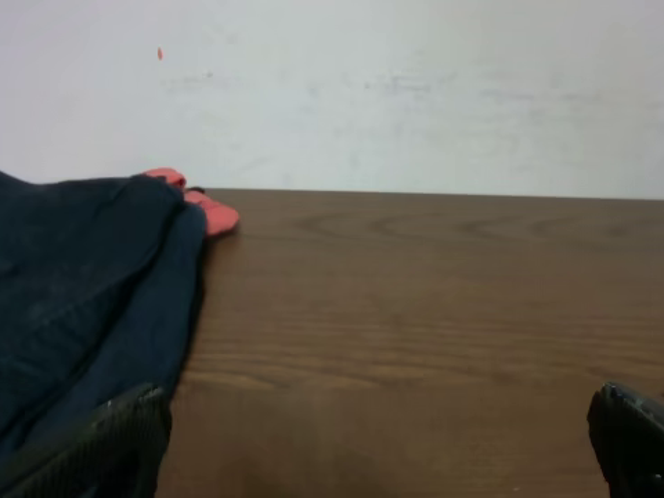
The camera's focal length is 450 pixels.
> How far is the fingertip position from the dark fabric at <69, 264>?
350 millimetres
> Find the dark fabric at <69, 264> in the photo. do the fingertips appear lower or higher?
lower
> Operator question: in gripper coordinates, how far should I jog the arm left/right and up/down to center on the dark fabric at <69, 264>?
left by 244 millimetres, then down by 91 millimetres
